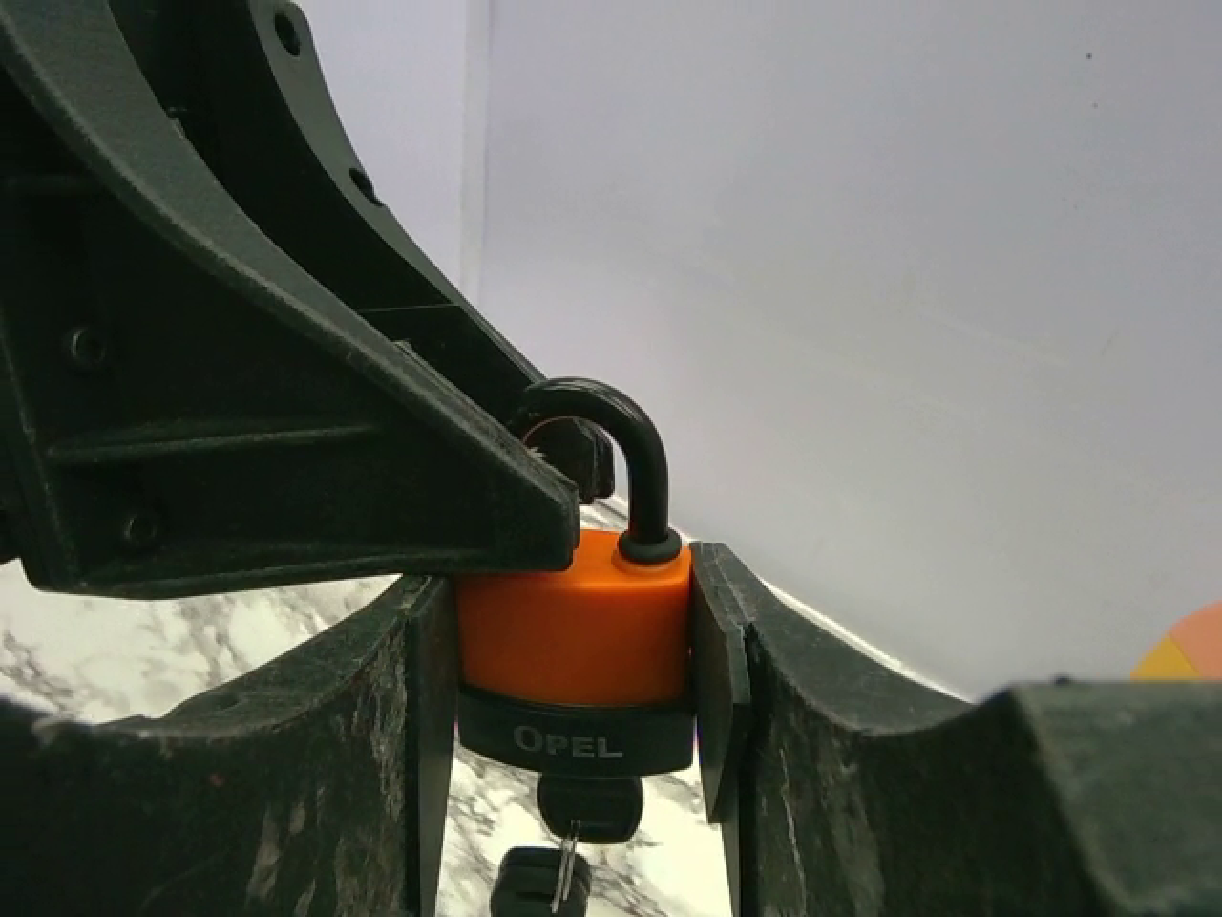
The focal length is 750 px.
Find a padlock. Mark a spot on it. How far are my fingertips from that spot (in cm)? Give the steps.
Where the fingertips would meet: pixel (580, 554), depth ~ 14.9 cm
Padlock: pixel (575, 654), depth ~ 12.6 cm
Forward = object depth - fingertip depth = 12.6 - 14.9 = -2.3 cm
Right of the fingertips ~ 0.0 cm
Down from the fingertips ~ 1.4 cm
Total distance = sqrt(forward**2 + right**2 + down**2) = sqrt((-2.3)**2 + 0.0**2 + 1.4**2) = 2.7 cm
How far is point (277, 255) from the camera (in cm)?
11.2
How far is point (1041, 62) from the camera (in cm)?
50.4
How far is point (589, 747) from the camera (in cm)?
13.1
